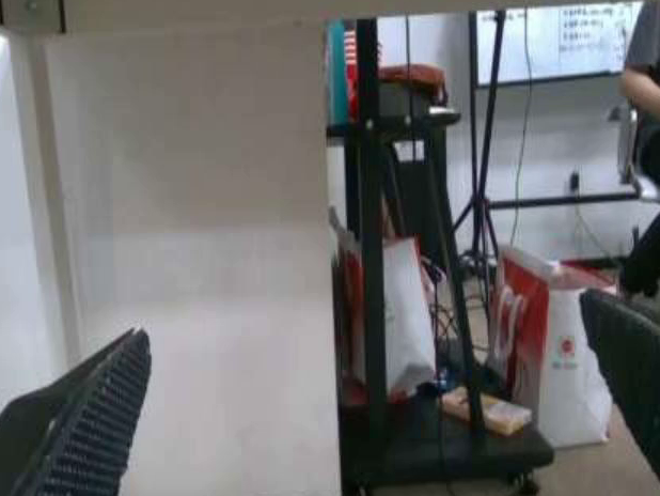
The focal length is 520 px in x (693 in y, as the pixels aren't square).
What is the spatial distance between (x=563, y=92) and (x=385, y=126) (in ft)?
7.533

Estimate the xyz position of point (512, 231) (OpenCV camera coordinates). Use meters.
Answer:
(1.020, -0.065, 2.942)

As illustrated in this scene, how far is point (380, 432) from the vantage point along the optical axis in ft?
3.356

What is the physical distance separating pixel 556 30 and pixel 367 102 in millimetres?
2030

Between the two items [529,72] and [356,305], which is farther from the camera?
[529,72]

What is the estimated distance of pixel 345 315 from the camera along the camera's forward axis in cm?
121.4

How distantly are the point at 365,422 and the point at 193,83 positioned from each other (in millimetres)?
624

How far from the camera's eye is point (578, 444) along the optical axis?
3.808ft

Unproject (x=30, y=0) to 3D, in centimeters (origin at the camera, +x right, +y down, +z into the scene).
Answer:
(-40.3, -24.9, 69.2)

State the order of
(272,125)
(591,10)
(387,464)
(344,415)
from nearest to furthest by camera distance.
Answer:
(272,125)
(387,464)
(344,415)
(591,10)

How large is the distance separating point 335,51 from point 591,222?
2.439 metres

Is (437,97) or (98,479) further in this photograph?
(437,97)

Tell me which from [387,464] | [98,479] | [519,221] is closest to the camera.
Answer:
[98,479]

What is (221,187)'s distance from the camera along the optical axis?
860mm

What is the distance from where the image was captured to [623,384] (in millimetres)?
101

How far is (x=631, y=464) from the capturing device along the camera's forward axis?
42.74 inches

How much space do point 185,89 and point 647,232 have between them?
167.9 centimetres

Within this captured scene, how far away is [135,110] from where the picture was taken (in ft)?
2.769

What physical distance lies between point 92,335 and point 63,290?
0.387 ft

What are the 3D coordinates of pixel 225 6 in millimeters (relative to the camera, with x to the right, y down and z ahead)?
(-145, -249, 725)

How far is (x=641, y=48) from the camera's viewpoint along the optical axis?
6.415 feet

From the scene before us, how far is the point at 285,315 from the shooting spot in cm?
88.5

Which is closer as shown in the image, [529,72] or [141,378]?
[141,378]
